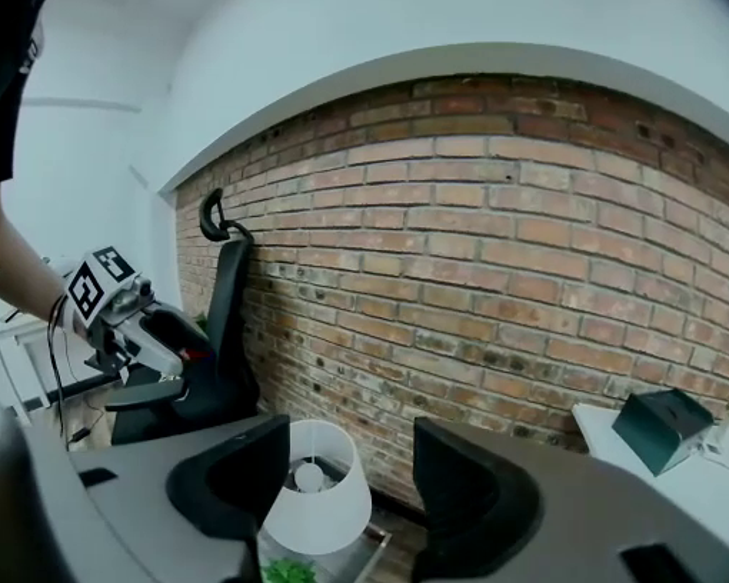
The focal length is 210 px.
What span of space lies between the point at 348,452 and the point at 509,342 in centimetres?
41.6

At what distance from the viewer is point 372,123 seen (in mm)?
527

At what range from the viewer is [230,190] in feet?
2.871

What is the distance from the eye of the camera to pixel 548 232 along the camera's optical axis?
0.376 meters

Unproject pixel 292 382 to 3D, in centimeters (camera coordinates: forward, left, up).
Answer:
(82.0, 30.0, -37.5)

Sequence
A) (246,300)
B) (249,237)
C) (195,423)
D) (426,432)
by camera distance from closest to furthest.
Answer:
(426,432) → (195,423) → (249,237) → (246,300)

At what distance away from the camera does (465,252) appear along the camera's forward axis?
0.467 m

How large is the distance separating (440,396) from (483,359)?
0.157m

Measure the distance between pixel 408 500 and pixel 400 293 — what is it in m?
0.815

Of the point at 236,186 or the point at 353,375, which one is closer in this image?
the point at 353,375

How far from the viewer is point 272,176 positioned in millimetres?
730

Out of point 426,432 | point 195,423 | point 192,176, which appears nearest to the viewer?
point 426,432

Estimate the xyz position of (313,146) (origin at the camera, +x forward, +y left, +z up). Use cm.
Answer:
(62.7, 15.8, 47.2)

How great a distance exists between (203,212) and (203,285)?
2.569 feet

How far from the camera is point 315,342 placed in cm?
72.0

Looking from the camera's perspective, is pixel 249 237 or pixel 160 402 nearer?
pixel 160 402

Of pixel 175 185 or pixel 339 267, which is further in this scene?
pixel 175 185

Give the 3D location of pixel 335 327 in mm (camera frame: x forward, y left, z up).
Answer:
(670, 93, -115)

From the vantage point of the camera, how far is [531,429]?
412 mm

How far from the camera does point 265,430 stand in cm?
6.9

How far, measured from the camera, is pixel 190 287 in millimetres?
1248

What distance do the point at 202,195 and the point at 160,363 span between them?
1284 millimetres

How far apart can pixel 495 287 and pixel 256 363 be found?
1013 mm
